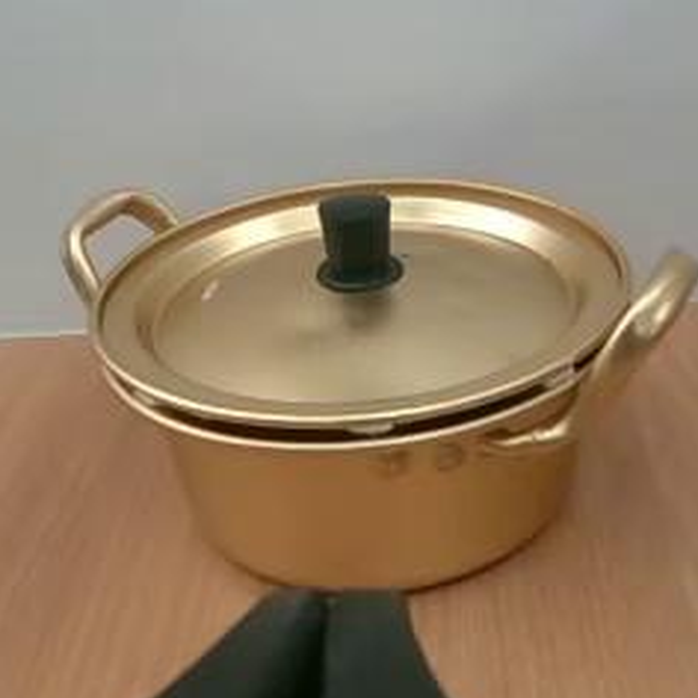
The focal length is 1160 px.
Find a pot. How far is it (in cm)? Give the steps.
Location: (374, 365)
Edges: (110, 384), (619, 384)
Span in the image = 619 - 110 = 509 px
Actual span ≈ 14.3 cm
Distance from the camera = focal length · actual span / span in the image = 1160 · 14.3 / 509 = 32.6 cm
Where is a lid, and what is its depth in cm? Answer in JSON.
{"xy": [356, 306], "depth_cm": 35.2}
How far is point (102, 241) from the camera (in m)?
0.492
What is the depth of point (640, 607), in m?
0.335
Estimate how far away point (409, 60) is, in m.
0.450
